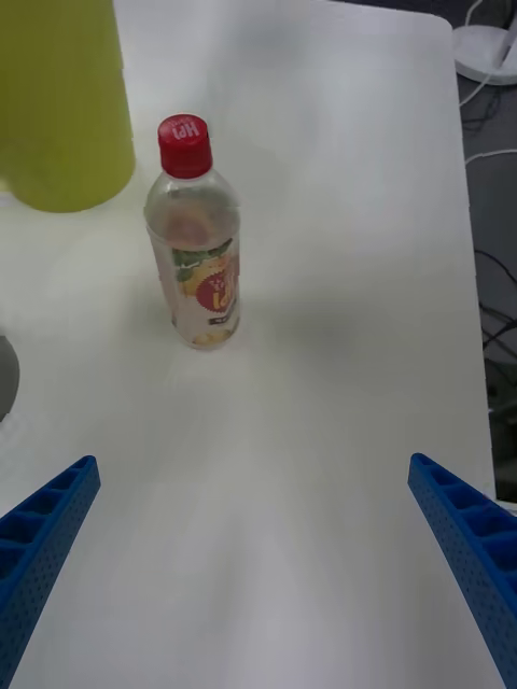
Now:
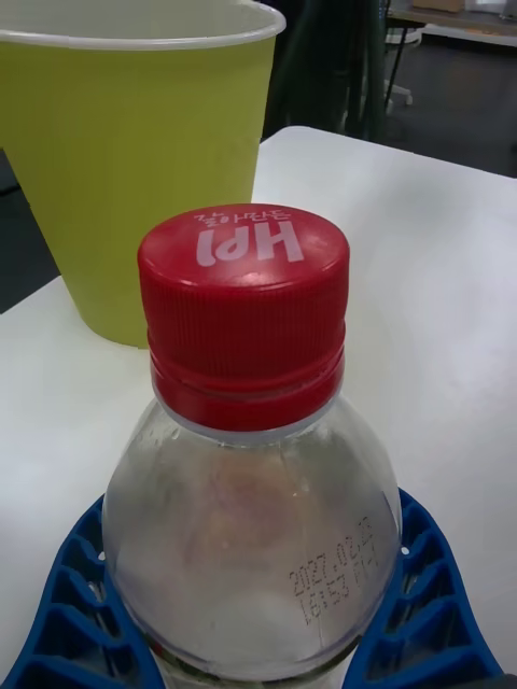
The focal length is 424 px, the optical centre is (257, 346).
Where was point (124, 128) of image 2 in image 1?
[21, 35]
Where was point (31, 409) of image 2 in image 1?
[16, 270]
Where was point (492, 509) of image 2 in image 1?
[327, 250]
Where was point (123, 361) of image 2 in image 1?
[66, 223]
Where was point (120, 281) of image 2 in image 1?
[46, 159]
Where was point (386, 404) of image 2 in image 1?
[257, 207]
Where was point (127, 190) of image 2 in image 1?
[35, 83]
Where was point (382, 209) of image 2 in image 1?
[232, 56]
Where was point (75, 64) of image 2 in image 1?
out of view
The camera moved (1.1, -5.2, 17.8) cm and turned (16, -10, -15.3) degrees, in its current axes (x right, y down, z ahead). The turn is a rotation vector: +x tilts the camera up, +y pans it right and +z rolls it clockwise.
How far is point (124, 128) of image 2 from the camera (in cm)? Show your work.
Same point in image 1: (21, 35)
Lens distortion: small
With the camera's turn undone = (21, 35) rotated by (-16, 10, 15.3) degrees = (193, 170)
Shift in x = 193 − 124 = 69 px
Pixels from centre = 193 − 257 = -64 px
Depth = (focal length × move right − pixels from centre × move ahead) ÷ shift = (424 × 1.1 − (-64) × 17.8) ÷ 69 = (466.4 − (-1139.2)) ÷ 69 = 1605.6 ÷ 69 = 23.3 cm
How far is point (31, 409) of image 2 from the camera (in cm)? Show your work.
Same point in image 1: (16, 270)
Lens distortion: small
With the camera's turn undone = (16, 270) rotated by (-16, 10, 15.3) degrees = (121, 344)
Shift in x = 121 − 31 = 90 px
Pixels from centre = 121 − 257 = -136 px
Depth = (focal length × move right − pixels from centre × move ahead) ÷ shift = (424 × 1.1 − (-136) × 17.8) ÷ 90 = (466.4 − (-2420.8)) ÷ 90 = 2887.2 ÷ 90 = 32.1 cm
